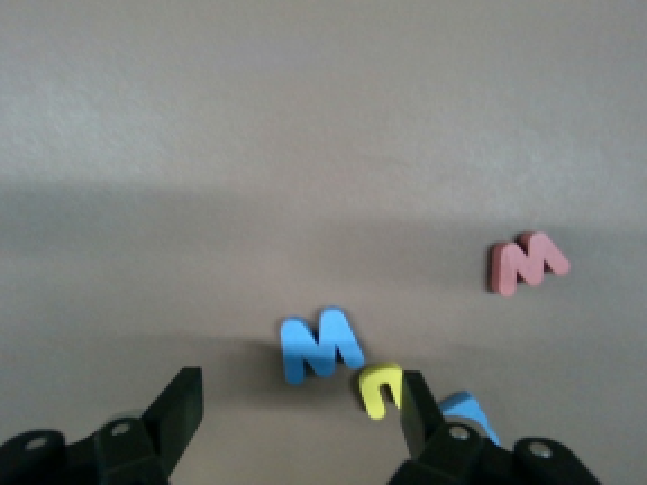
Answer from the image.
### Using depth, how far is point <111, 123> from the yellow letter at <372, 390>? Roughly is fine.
~17 cm

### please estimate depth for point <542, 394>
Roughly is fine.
~20 cm

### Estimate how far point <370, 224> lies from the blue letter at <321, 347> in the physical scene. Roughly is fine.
~6 cm

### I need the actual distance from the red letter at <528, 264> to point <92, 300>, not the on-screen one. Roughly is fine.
~21 cm

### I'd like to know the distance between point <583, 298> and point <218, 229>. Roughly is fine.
~18 cm

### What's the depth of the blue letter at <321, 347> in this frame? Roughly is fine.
~18 cm

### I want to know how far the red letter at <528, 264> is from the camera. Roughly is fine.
~18 cm

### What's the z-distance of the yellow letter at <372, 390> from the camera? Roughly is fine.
~19 cm

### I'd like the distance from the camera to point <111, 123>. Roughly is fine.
~17 cm

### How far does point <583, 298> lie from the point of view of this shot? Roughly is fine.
~19 cm

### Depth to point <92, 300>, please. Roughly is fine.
~18 cm

